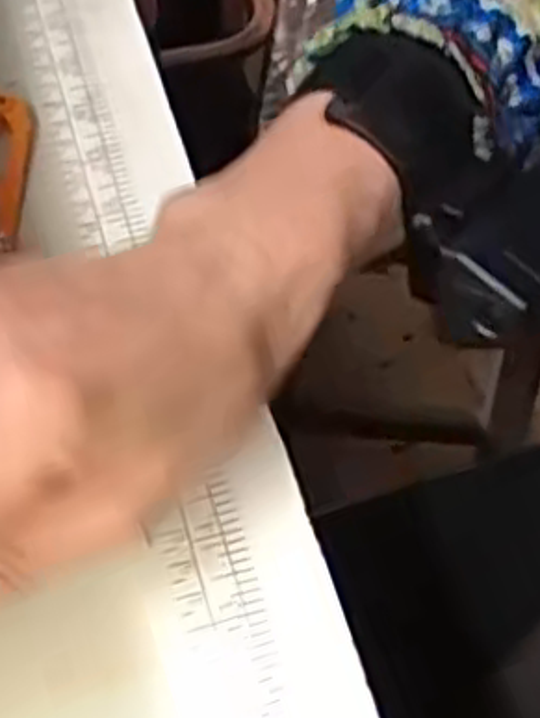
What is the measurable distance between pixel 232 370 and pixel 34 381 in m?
0.055

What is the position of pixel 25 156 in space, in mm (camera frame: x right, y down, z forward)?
(-84, -69, 386)

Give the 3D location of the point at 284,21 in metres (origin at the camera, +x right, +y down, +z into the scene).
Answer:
(0.012, -0.252, 0.842)

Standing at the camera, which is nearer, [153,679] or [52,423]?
[52,423]

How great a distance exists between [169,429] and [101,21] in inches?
9.14

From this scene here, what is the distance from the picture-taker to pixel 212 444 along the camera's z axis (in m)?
0.269

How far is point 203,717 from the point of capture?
27.1 cm

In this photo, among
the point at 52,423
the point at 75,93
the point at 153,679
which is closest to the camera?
the point at 52,423

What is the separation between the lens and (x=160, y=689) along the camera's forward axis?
0.904 ft

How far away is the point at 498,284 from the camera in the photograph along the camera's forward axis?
11.98 inches

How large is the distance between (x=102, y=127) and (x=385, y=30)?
11.6cm

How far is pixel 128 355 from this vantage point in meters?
0.246

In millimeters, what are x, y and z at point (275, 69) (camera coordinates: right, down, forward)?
(5, -207, 805)

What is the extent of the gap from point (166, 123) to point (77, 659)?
20.2 centimetres

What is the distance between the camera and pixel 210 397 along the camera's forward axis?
26.4cm

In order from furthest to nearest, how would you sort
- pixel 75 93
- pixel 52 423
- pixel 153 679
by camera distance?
1. pixel 75 93
2. pixel 153 679
3. pixel 52 423

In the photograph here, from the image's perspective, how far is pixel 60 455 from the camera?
23.4cm

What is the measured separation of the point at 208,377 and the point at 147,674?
3.21 inches

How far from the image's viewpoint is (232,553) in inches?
11.74

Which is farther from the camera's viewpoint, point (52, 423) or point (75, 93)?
point (75, 93)

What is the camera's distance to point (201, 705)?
273 millimetres

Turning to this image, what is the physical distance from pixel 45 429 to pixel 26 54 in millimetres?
225
